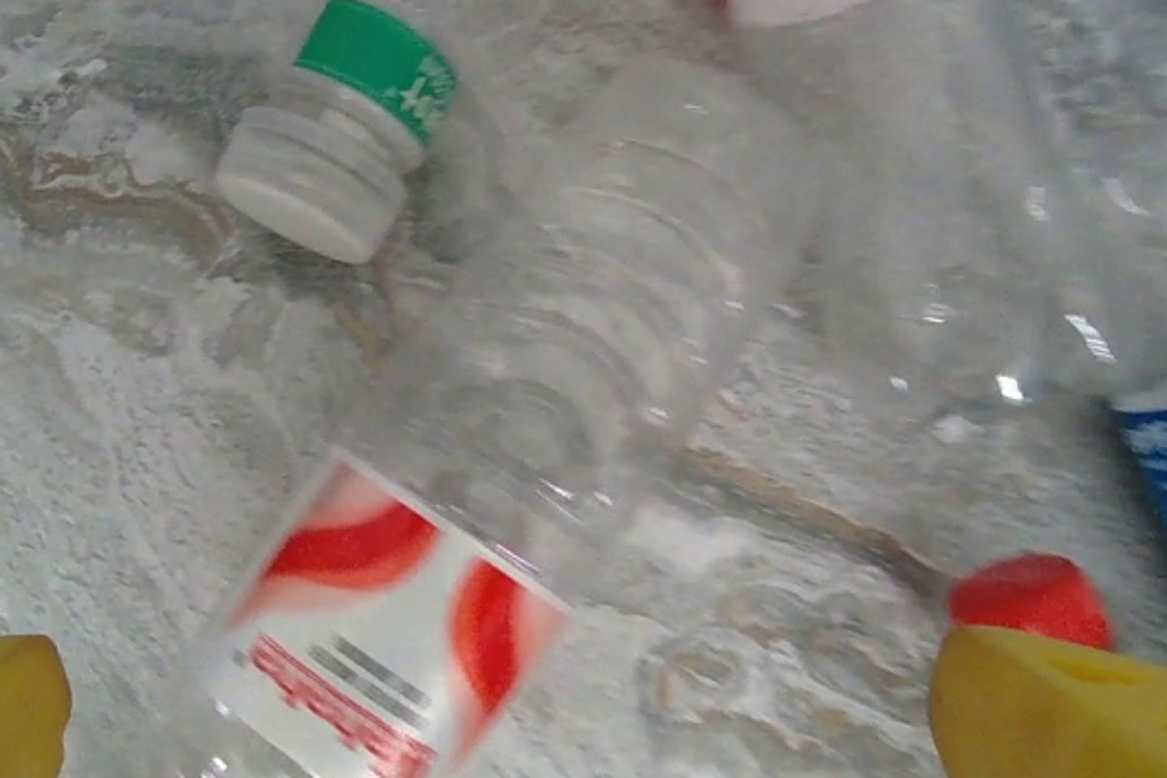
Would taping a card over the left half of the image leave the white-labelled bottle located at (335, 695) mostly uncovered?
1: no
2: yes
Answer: 1
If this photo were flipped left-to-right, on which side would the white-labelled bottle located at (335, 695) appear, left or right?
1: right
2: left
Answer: 1
